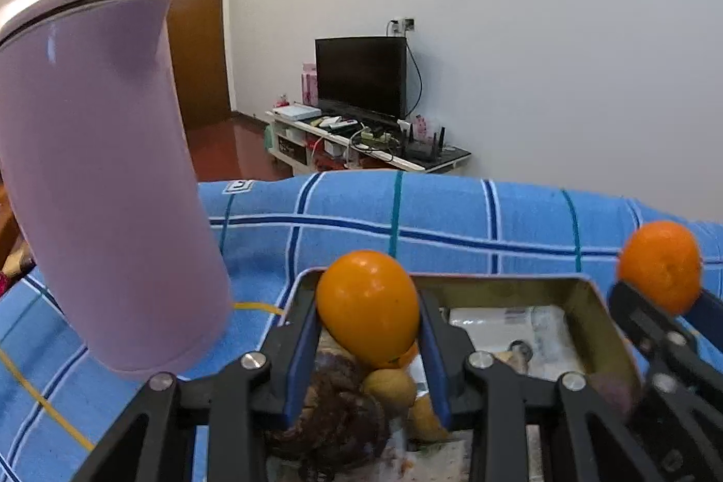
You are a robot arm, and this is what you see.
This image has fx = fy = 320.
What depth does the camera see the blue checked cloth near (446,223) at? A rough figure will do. 24 centimeters
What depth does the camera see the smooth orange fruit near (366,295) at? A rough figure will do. 10 centimeters
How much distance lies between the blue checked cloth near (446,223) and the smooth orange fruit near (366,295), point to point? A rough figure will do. 16 centimeters
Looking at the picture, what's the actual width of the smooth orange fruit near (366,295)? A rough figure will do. 3 centimeters
